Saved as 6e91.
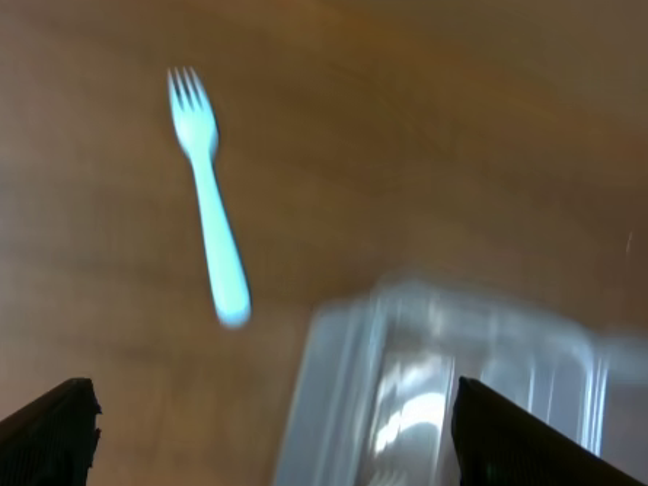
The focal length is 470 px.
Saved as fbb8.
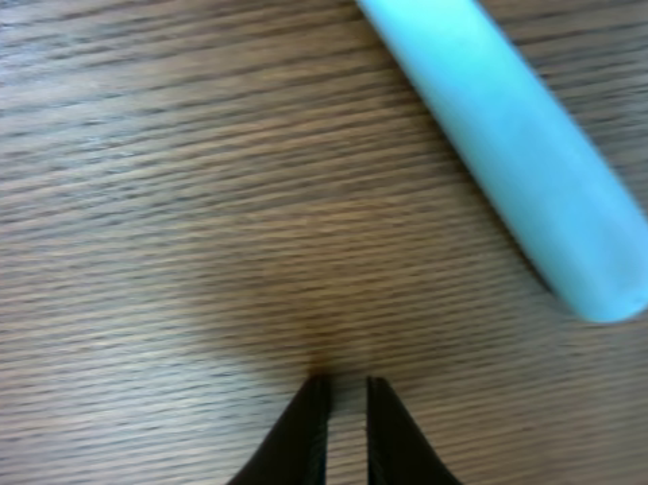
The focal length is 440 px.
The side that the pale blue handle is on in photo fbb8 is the right.
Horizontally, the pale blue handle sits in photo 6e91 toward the left.
